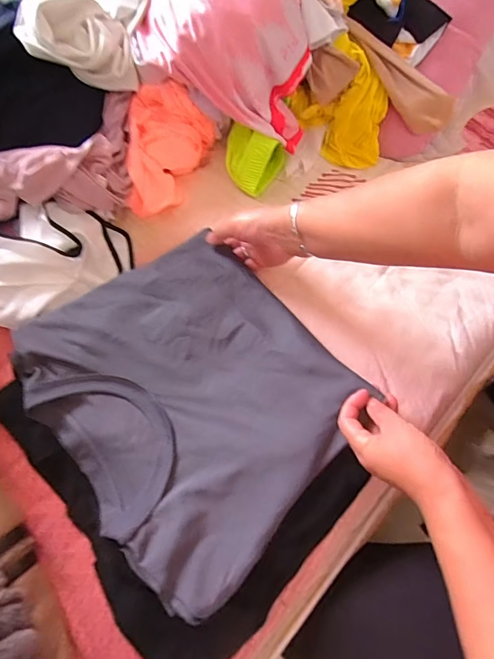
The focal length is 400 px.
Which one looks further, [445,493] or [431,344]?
[431,344]

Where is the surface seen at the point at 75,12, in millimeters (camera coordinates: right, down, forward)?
(-220, -405, 467)

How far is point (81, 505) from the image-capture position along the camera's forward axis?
0.469 meters

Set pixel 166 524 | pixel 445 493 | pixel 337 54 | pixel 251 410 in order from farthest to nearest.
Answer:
pixel 337 54 → pixel 251 410 → pixel 166 524 → pixel 445 493

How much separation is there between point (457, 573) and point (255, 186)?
1.608 ft

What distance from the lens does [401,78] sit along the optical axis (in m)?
0.557

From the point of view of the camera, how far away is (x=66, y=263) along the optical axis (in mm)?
509

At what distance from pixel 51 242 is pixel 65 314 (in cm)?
9.7

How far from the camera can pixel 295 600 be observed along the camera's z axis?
46.0 cm

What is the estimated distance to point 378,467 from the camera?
1.347 feet

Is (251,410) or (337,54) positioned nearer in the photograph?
(251,410)

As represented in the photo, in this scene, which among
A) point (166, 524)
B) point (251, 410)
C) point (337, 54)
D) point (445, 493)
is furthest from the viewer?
point (337, 54)

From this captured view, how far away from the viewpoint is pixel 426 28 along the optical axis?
0.543 metres

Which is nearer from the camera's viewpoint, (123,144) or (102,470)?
(102,470)

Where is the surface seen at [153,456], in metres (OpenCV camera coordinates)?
(-0.102, 0.135, 0.464)

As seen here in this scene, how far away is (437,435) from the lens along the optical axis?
1.729 ft

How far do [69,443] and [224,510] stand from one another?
0.617 ft

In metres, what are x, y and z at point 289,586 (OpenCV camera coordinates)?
(0.044, 0.262, 0.458)

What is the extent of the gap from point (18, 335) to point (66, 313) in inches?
2.34

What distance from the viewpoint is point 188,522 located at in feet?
1.434

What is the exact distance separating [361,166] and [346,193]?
29.0 cm

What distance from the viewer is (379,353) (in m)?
0.511

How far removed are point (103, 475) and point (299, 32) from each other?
1.968 feet
